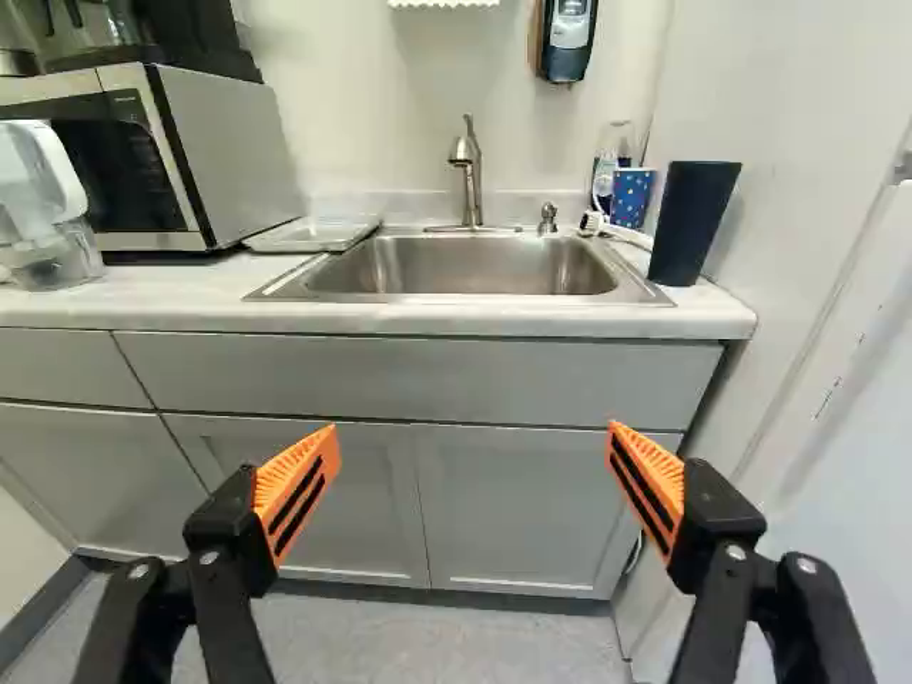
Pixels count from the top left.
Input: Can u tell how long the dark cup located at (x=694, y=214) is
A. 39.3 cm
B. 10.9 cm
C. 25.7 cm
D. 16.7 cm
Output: D.
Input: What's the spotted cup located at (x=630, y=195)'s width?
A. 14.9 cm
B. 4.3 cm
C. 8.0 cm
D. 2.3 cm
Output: C.
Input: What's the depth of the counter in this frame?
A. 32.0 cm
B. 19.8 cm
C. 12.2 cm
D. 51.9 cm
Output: D.
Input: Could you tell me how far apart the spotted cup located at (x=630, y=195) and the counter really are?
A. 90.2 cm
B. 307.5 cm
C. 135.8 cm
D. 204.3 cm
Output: A.
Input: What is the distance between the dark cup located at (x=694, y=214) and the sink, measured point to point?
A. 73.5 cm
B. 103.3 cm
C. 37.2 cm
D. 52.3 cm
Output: D.
